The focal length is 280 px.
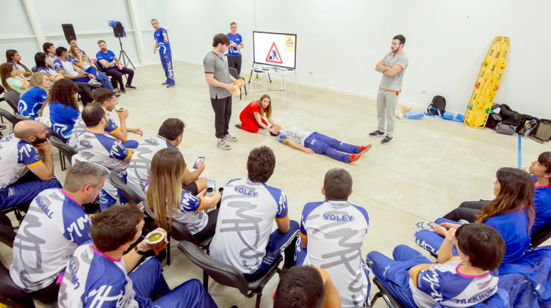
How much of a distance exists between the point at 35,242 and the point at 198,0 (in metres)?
9.07

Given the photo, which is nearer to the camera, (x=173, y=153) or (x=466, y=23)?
(x=173, y=153)

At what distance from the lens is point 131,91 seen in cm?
696

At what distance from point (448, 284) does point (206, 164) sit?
307 centimetres

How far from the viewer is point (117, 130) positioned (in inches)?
122

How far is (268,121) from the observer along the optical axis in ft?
15.2

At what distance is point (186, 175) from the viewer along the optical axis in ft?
7.98

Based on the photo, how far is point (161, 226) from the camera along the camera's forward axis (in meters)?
1.85

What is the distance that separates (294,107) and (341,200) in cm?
452

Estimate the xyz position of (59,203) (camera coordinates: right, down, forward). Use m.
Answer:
(-1.23, 0.28, 1.60)

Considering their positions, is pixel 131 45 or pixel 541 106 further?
pixel 131 45

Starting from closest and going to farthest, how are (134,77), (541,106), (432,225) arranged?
1. (432,225)
2. (541,106)
3. (134,77)

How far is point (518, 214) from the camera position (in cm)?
171

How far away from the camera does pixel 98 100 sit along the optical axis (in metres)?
3.21

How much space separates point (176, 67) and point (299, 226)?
8.63m

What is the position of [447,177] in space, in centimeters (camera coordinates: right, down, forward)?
(225, 30, 367)

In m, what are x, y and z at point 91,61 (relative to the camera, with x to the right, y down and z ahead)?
(-4.27, -2.14, 6.53)

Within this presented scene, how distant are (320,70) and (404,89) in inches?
83.1

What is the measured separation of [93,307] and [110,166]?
1774mm

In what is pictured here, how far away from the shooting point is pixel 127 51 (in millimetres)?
9297

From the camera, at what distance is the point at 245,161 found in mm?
3945

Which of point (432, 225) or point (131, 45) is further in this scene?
point (131, 45)

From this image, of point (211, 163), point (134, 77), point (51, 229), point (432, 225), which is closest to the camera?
point (51, 229)
